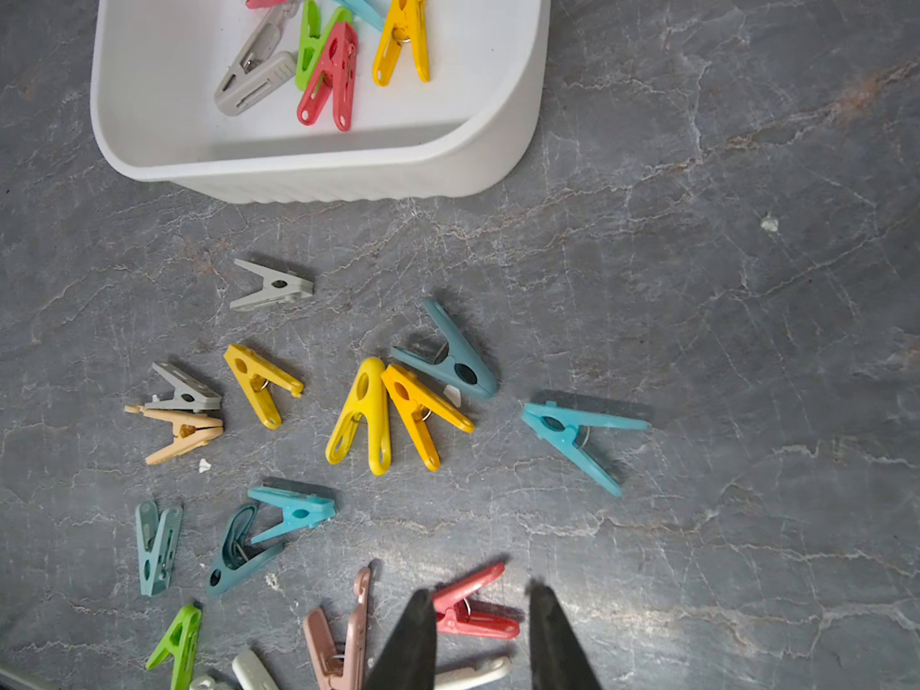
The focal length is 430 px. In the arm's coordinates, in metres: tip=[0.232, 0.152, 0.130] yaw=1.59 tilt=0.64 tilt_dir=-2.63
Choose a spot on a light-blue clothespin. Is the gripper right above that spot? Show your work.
Light-blue clothespin: pixel (556, 424)
Going straight down, the gripper lands at: (558, 507)
Gap right in the picture ≈ 0.000 m
Gap up in the picture ≈ 0.037 m
Picture right, in the arm's axes = (cos(yaw), sin(yaw)) = (cos(1.59), sin(1.59)) = (-0.019, 1.000)
Picture up, in the arm's axes = (-sin(yaw), cos(yaw)) = (-1.000, -0.019)
Move = gap right × picture right + gap up × picture up = 0.000 × (-0.019, 1.000) + 0.037 × (-1.000, -0.019) = (-0.037, -0.001) m
Goal = tip + move = (0.232, 0.152) + (-0.037, -0.001) = (0.195, 0.151) m
Length of the move = √((-0.037)² + (-0.001)²) = 0.037 m
Lined up (within 0.02 m)? 0.037 ≥ 0.02, so no
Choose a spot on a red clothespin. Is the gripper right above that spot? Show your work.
Red clothespin: pixel (462, 620)
Going straight down, the gripper lands at: (558, 507)
Gap right in the picture ≈ -0.046 m
Gap up in the picture ≈ -0.054 m
Picture right, in the arm's axes = (cos(yaw), sin(yaw)) = (cos(1.59), sin(1.59)) = (-0.019, 1.000)
Picture up, in the arm's axes = (-sin(yaw), cos(yaw)) = (-1.000, -0.019)
Move = gap right × picture right + gap up × picture up = -0.046 × (-0.019, 1.000) + (-0.054) × (-1.000, -0.019) = (0.055, -0.045) m
Goal = tip + move = (0.232, 0.152) + (0.055, -0.045) = (0.287, 0.107) m
Length of the move = √(0.055² + (-0.045)²) = 0.071 m
Lined up (within 0.02 m)? 0.071 ≥ 0.02, so no
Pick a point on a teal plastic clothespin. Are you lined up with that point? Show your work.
Teal plastic clothespin: pixel (305, 509)
Going straight down, the gripper lands at: (558, 507)
Gap right in the picture ≈ -0.139 m
Gap up in the picture ≈ -0.009 m
Picture right, in the arm's axes = (cos(yaw), sin(yaw)) = (cos(1.59), sin(1.59)) = (-0.019, 1.000)
Picture up, in the arm's axes = (-sin(yaw), cos(yaw)) = (-1.000, -0.019)
Move = gap right × picture right + gap up × picture up = -0.139 × (-0.019, 1.000) + (-0.009) × (-1.000, -0.019) = (0.012, -0.139) m
Goal = tip + move = (0.232, 0.152) + (0.012, -0.139) = (0.244, 0.013) m
Length of the move = √(0.012² + (-0.139)²) = 0.140 m
Lined up (within 0.02 m)? 0.140 ≥ 0.02, so no
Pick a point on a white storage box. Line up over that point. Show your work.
White storage box: pixel (156, 120)
Going straight down, the gripper lands at: (558, 507)
Gap right in the picture ≈ -0.223 m
Gap up in the picture ≈ 0.198 m
Picture right, in the arm's axes = (cos(yaw), sin(yaw)) = (cos(1.59), sin(1.59)) = (-0.019, 1.000)
Picture up, in the arm's axes = (-sin(yaw), cos(yaw)) = (-1.000, -0.019)
Move = gap right × picture right + gap up × picture up = -0.223 × (-0.019, 1.000) + 0.198 × (-1.000, -0.019) = (-0.194, -0.227) m
Goal = tip + move = (0.232, 0.152) + (-0.194, -0.227) = (0.038, -0.075) m
Length of the move = √((-0.194)² + (-0.227)²) = 0.299 m
Already lined up (within 0.02 m)? 0.299 ≥ 0.02, so no
